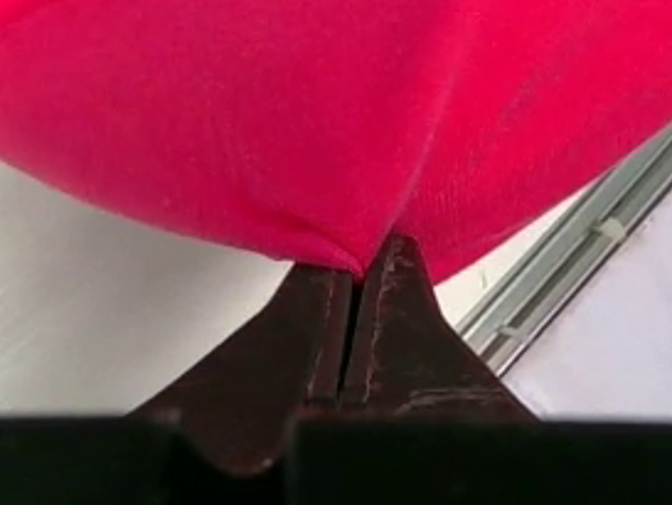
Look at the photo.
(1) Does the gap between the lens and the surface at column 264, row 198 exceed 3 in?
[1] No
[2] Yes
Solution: 2
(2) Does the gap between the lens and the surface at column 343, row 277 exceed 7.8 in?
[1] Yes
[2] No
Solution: 2
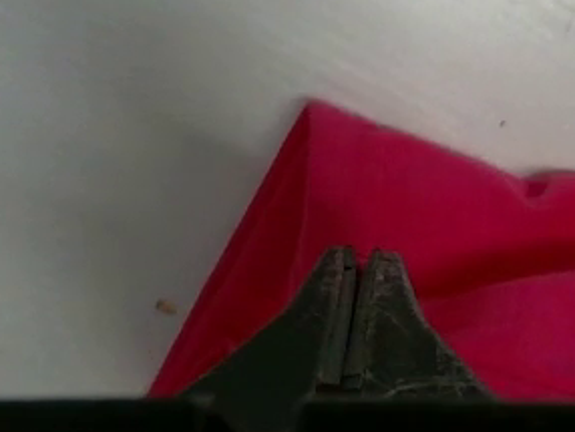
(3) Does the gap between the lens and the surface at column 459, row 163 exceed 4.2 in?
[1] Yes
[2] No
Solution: 1
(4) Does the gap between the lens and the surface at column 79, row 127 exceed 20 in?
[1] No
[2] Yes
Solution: 1
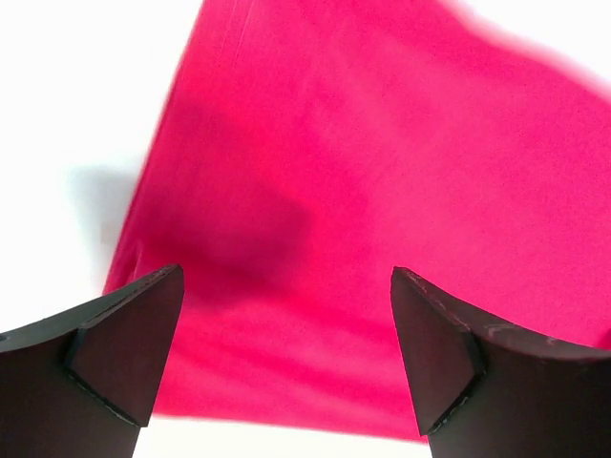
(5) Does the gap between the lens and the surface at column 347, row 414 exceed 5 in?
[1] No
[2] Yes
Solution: 2
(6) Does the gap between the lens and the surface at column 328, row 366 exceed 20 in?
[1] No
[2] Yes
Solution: 1
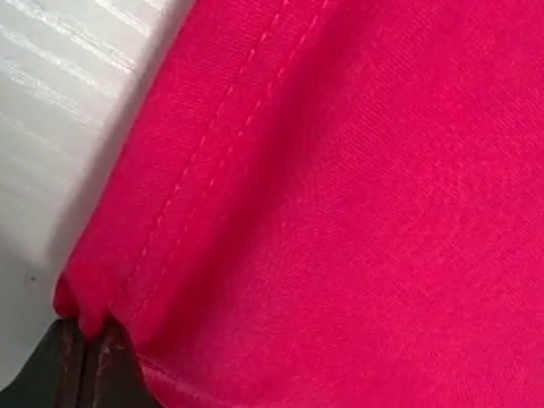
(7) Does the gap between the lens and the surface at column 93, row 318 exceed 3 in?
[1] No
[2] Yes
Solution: 2
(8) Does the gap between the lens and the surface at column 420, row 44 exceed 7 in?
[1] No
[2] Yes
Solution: 1
